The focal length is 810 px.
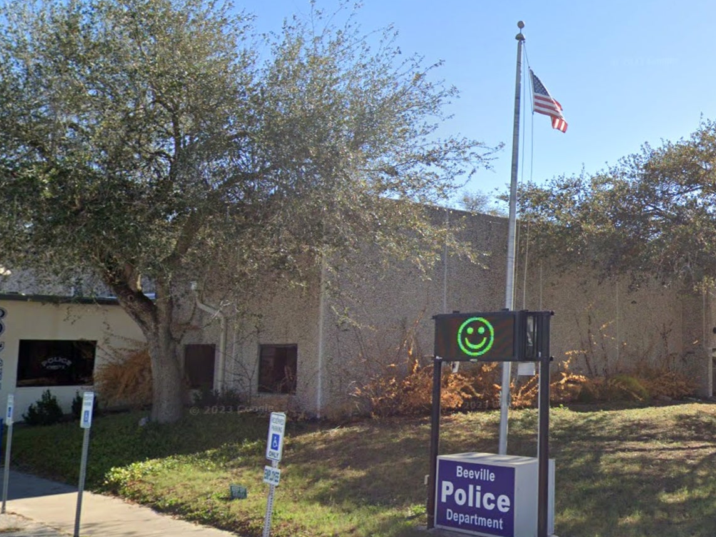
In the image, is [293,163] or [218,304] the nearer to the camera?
[293,163]

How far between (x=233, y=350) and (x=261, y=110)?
27.0ft

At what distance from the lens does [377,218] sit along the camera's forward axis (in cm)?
1389

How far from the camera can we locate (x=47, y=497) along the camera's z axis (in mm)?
12081

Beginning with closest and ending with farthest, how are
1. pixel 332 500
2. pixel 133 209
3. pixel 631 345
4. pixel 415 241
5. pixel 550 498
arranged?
pixel 550 498 < pixel 332 500 < pixel 133 209 < pixel 415 241 < pixel 631 345

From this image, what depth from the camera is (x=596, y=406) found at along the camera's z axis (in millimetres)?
19719

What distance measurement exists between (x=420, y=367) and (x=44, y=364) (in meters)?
9.69

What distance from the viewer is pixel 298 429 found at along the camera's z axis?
15.6 m

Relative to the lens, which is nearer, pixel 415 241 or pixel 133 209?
pixel 133 209

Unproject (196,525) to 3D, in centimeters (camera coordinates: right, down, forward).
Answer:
(-193, 309, 1003)

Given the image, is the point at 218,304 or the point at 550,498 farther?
the point at 218,304

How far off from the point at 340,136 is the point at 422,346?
22.7ft

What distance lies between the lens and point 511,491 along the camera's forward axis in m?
8.10

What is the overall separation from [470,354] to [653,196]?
8.99 metres

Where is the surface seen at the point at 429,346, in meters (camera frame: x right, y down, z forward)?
(1.64, 1.79, 18.68)

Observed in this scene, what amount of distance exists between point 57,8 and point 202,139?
294 centimetres

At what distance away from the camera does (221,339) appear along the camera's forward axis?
1980 centimetres

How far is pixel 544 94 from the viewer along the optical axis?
45.0 feet

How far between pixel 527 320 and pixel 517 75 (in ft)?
20.7

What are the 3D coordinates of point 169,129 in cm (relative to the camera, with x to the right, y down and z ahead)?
(-296, -219, 1300)

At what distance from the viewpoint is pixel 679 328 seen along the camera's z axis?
26.0 m

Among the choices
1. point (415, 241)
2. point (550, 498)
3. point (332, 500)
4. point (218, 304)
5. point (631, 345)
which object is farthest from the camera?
point (631, 345)

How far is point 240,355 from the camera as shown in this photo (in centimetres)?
1938
